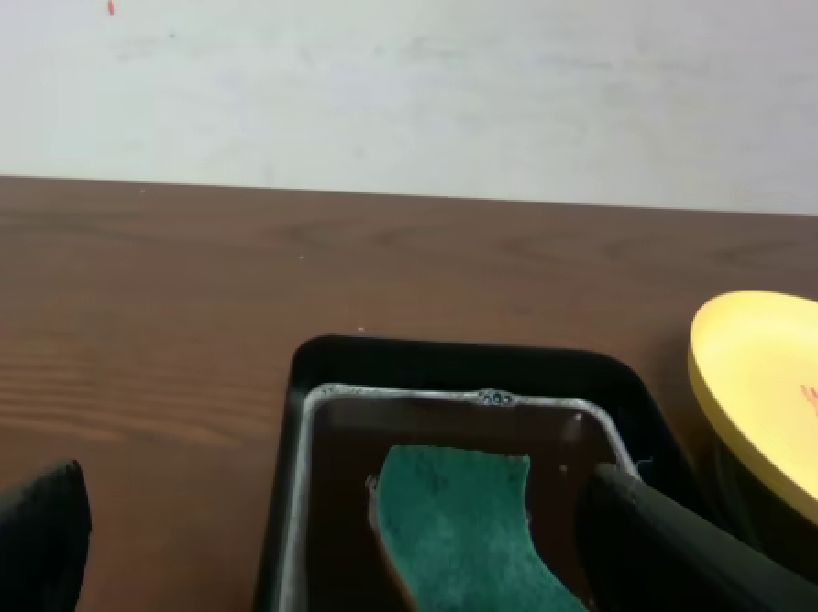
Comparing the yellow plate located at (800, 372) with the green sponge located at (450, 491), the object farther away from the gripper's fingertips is the yellow plate.
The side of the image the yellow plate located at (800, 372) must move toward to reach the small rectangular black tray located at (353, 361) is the left.
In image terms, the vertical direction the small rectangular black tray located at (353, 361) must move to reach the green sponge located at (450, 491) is down.
